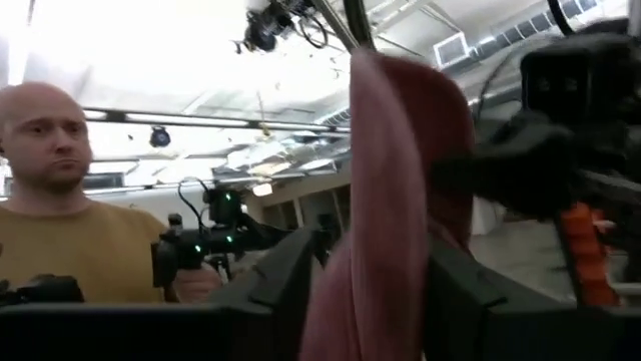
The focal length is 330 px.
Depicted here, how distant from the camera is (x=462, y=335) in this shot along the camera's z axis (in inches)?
2.60

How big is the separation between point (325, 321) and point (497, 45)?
14.378ft

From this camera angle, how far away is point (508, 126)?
0.220 meters

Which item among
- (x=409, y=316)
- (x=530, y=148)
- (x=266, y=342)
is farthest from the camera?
(x=530, y=148)

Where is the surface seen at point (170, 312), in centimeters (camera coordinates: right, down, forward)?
(-1.6, 1.4, 3.4)

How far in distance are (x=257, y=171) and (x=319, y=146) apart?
3.609 ft

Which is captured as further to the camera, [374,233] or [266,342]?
[374,233]

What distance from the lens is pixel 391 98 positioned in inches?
3.77

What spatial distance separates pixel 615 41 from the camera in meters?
0.190

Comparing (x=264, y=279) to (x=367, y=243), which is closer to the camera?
(x=264, y=279)

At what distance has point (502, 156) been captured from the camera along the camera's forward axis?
18.6cm

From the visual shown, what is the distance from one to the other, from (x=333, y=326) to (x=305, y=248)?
0.030 m

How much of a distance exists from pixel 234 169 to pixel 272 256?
5239 millimetres

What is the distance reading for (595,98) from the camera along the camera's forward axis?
0.665 feet

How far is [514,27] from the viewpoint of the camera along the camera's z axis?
342.9cm

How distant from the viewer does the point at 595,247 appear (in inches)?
80.92

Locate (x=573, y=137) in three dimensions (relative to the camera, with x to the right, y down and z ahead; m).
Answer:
(0.146, -0.026, 0.186)
